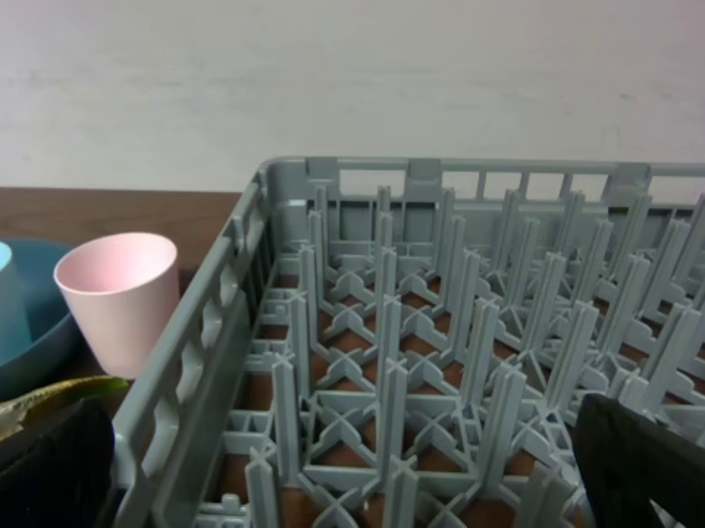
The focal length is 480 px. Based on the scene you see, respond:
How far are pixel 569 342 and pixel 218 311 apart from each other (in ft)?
0.677

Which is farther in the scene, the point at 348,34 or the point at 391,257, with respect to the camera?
the point at 348,34

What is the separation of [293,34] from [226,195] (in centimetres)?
21.1

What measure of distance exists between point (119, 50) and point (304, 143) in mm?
239

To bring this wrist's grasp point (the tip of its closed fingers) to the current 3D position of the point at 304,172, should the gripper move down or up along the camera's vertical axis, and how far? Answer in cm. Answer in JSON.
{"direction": "up", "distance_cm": 11.7}

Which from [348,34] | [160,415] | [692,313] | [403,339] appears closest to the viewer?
[160,415]

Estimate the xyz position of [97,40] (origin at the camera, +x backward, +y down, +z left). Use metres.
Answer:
(-0.534, -0.259, 0.295)

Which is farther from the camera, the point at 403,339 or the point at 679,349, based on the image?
the point at 403,339

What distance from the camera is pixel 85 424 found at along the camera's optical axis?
0.089 m

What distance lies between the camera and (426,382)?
0.319 metres

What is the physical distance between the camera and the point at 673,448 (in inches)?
2.88

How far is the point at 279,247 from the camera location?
439mm

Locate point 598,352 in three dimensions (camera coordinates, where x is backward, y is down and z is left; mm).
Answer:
(-339, 62, -172)

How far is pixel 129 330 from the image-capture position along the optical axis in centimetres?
29.1

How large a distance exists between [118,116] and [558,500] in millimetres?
601

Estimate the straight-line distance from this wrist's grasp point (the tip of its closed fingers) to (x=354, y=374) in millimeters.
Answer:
231

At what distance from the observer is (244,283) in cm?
33.9

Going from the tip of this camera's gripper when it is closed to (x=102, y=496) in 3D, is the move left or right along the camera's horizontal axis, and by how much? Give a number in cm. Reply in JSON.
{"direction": "left", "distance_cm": 4.9}

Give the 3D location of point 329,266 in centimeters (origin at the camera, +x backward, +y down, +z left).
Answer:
(-43.3, 0.2, 2.1)

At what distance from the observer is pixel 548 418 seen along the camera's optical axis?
11.57 inches

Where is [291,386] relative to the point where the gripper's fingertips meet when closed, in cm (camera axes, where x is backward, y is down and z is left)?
(-14.6, 2.8, 2.7)

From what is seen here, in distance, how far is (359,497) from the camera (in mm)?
244

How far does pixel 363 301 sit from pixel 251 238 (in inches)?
4.23

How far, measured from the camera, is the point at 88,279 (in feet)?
1.040

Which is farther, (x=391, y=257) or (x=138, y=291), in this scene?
(x=391, y=257)

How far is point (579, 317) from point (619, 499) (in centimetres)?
20.5

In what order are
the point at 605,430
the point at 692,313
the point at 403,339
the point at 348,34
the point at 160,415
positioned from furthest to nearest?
the point at 348,34
the point at 403,339
the point at 692,313
the point at 160,415
the point at 605,430
